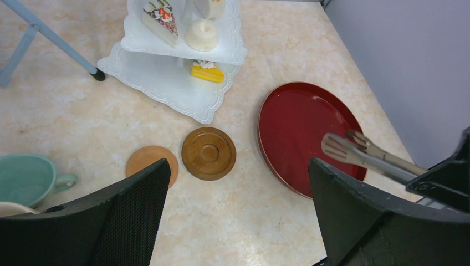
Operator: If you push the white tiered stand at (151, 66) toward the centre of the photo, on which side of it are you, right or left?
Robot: left
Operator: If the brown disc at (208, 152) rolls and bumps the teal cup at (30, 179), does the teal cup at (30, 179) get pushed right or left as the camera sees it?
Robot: left
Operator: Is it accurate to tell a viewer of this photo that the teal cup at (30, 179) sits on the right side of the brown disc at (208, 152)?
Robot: no
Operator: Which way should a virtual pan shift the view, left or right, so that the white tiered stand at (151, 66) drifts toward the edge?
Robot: right
